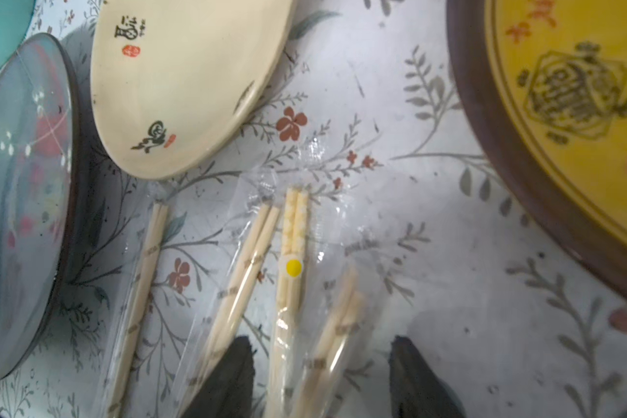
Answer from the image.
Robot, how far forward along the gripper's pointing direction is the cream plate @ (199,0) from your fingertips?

129 millimetres from the fingertips.

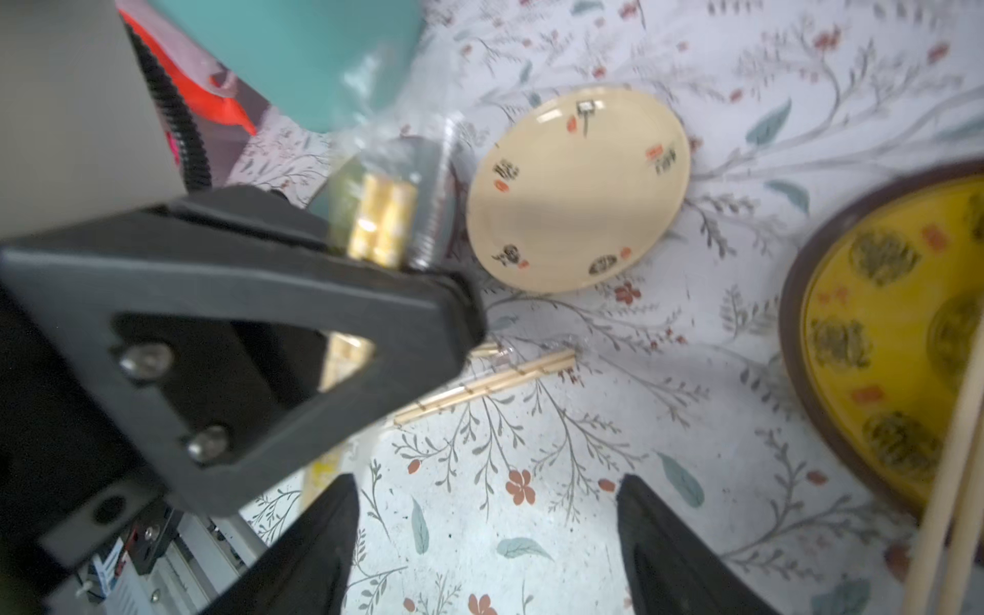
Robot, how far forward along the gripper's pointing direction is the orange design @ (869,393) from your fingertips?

51 millimetres from the fingertips.

